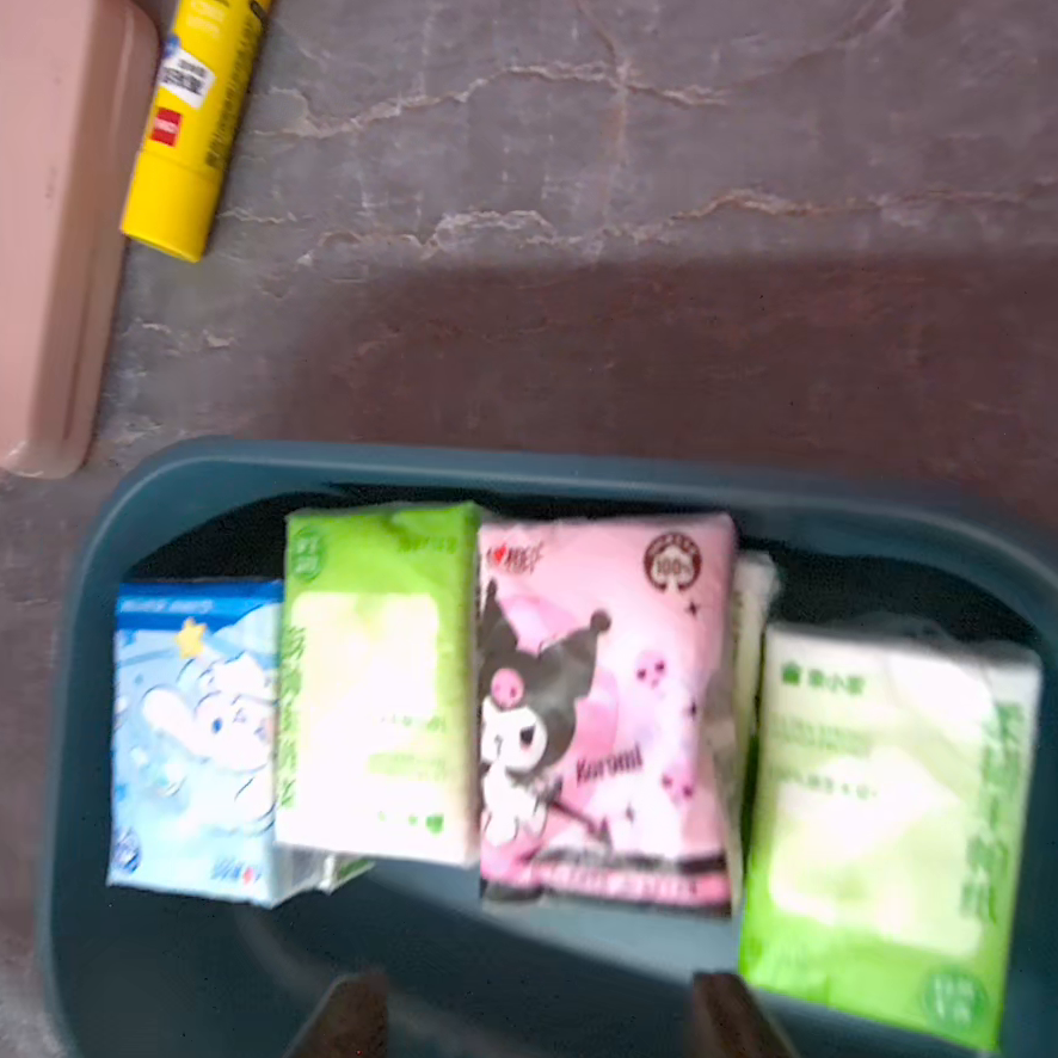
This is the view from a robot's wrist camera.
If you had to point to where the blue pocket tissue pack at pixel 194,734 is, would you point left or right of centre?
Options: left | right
left
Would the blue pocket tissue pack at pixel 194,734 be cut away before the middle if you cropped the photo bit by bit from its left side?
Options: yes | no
yes
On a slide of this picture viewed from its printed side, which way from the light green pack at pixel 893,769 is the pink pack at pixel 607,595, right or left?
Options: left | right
left
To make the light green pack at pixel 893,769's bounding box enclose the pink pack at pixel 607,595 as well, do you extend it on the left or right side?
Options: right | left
left
